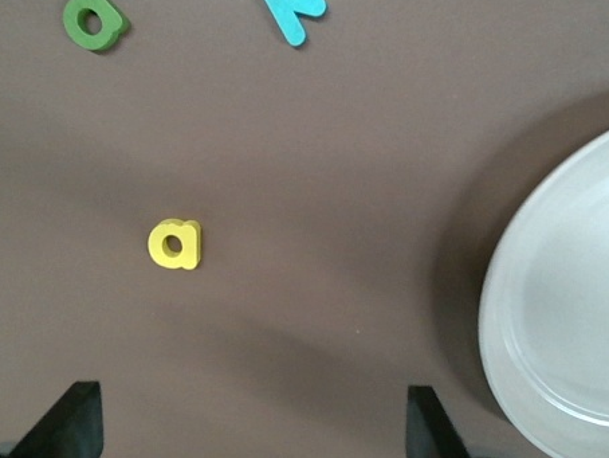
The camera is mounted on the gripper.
Q: What's the range from the camera to the spot at (533, 86) in mm? A rough figure will do.
A: 237
Q: how much further is the spot at (268, 235) than the spot at (75, 421) from the cam
Measure in mm. A rough figure will do.
A: 133
Q: how far is the spot at (268, 235) from the spot at (476, 421) in real life
Measure in mm. A rough figure will do.
A: 156
